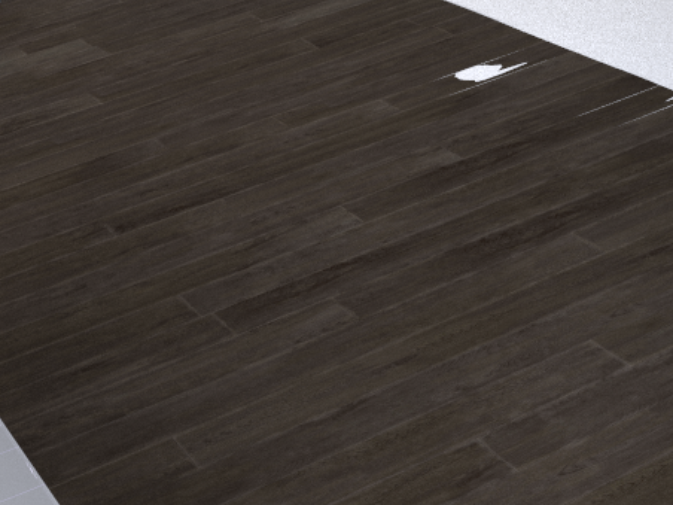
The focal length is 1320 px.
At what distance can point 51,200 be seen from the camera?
3.27 m

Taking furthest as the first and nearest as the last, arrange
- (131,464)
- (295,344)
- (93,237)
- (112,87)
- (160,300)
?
(112,87) → (93,237) → (160,300) → (295,344) → (131,464)

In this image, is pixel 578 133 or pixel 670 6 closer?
pixel 578 133

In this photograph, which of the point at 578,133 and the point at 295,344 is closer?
the point at 295,344

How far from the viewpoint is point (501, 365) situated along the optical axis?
8.29 ft

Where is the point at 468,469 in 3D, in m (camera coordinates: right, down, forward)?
(0.22, 0.37, 2.27)

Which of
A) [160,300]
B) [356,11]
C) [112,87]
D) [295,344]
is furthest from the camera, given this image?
[356,11]

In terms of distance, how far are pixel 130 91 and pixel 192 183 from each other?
68cm

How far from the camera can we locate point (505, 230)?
9.71 ft

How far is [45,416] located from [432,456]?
743 mm

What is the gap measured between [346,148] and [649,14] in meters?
1.14

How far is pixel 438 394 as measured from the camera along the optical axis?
97.0 inches

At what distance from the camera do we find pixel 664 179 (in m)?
3.10

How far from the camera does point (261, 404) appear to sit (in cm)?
247

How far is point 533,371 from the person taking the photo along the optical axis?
8.21ft

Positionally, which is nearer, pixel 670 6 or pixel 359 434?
pixel 359 434

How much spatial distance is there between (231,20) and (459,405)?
2183 millimetres

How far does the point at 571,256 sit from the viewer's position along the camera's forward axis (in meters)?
2.84

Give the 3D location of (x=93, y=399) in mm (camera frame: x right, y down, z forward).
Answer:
(-471, 286, 2518)

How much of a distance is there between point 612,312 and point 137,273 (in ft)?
3.34

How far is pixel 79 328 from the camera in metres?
2.75

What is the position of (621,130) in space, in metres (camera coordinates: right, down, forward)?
(0.69, -0.30, 3.34)

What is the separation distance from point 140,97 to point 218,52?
0.36 metres
